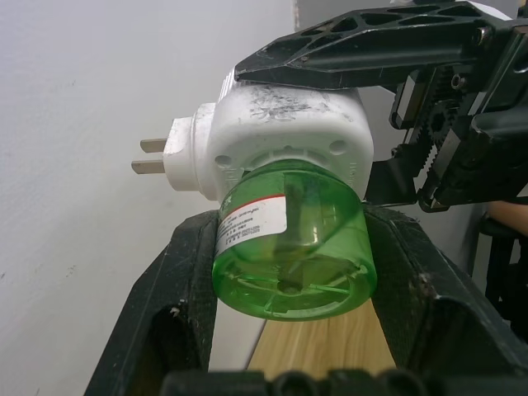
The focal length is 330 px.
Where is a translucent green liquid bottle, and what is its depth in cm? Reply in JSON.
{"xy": [291, 244], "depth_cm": 7.1}
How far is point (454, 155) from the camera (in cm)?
10.5
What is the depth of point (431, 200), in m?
0.124
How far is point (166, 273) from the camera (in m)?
0.068
